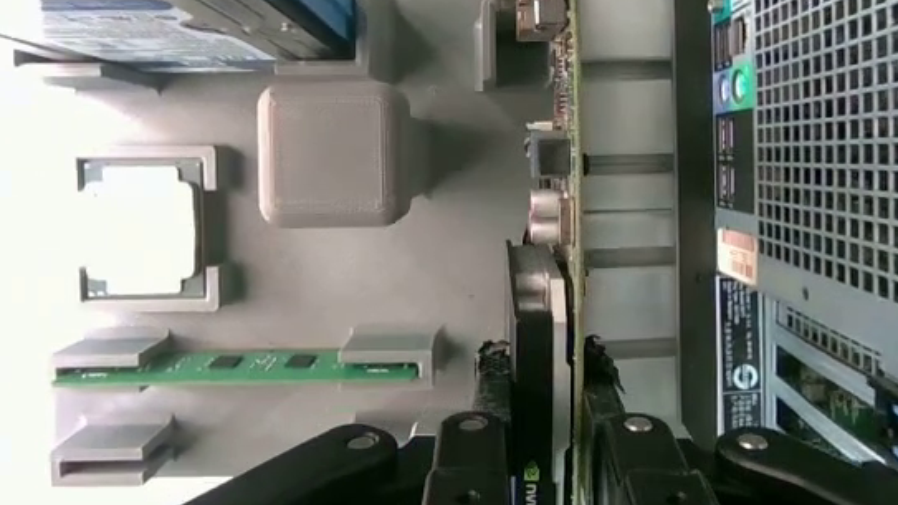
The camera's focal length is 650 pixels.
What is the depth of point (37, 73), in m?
0.228
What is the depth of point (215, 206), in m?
0.265
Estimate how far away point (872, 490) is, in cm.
8.7
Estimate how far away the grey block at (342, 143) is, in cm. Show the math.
Real span ~ 2.9 cm
Opposite edges: (342, 80), (342, 226)
Apparent span = 226 - 80 = 146 px
Depth = focal length * real span / apparent span = 650 * 2.9 / 146 = 12.9 cm
